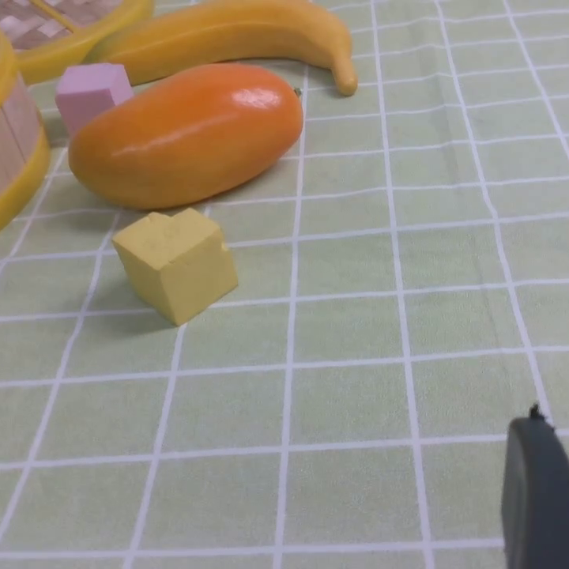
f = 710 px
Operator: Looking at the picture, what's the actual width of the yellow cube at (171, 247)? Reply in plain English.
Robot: I'd say 1.9in.
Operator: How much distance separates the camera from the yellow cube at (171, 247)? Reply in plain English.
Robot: Its depth is about 12.1in.
